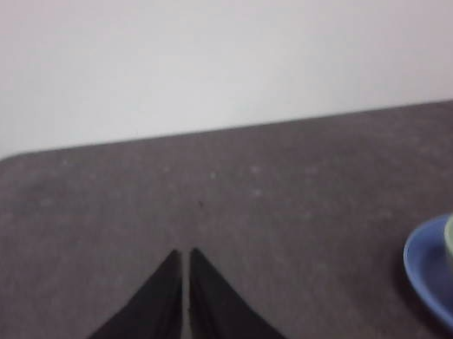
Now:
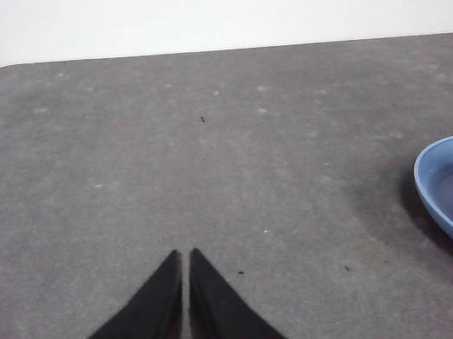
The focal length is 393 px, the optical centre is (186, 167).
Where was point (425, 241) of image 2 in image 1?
[421, 329]
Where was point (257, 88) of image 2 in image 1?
[251, 168]
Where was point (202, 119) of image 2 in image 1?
[201, 204]
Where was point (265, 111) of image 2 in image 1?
[259, 193]
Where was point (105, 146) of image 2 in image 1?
[109, 238]
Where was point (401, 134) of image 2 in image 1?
[390, 214]
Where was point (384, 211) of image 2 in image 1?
[380, 298]
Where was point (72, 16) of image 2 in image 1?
[75, 108]
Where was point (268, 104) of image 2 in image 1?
[262, 185]
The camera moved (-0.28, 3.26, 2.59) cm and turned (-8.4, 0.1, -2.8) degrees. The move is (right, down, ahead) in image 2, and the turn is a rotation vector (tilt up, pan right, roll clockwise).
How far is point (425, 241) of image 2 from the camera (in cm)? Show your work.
Same point in image 1: (421, 329)
Lens distortion: small
With the camera's turn undone = (421, 329) rotated by (8.4, -0.1, 2.8) degrees = (402, 275)
Disparity in y = 275 - 241 = 34 px
Pixels from centre = 275 - 167 = 108 px
Depth = (focal length · move down - pixels from centre · move ahead) / disparity = (393 · 3.26 - 108 · 2.59) / 34 = (1281.18 - 279.72) / 34 = 1001.46 / 34 = 29.5 cm
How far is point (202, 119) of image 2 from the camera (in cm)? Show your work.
Same point in image 1: (201, 204)
Lens distortion: small
With the camera's turn undone = (201, 204) rotated by (8.4, -0.1, 2.8) degrees = (200, 147)
Disparity in y = 147 - 119 = 28 px
Pixels from centre = 147 - 167 = -20 px
Depth = (focal length · move down - pixels from centre · move ahead) / disparity = (393 · 3.26 - (-20) · 2.59) / 28 = (1281.18 - (-51.8)) / 28 = 1332.98 / 28 = 47.6 cm
